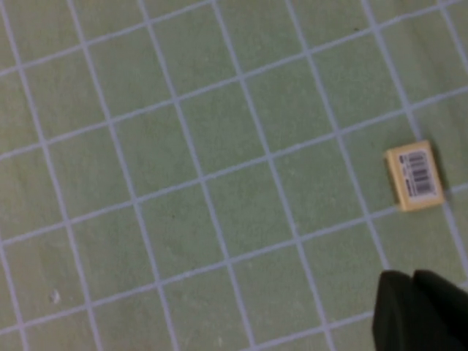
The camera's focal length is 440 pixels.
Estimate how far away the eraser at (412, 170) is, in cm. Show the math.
Actual size ≈ 3.6 cm
Edge pixels: (406, 145), (422, 208)
Size in pixels = √((422 - 406)² + (208 - 145)²) = 65 px
Distance = focal length × actual size / size in pixels = 440 × 3.6 / 65 = 24.4 cm
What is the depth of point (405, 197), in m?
0.247
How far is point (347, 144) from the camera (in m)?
0.255
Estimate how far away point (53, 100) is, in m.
0.269
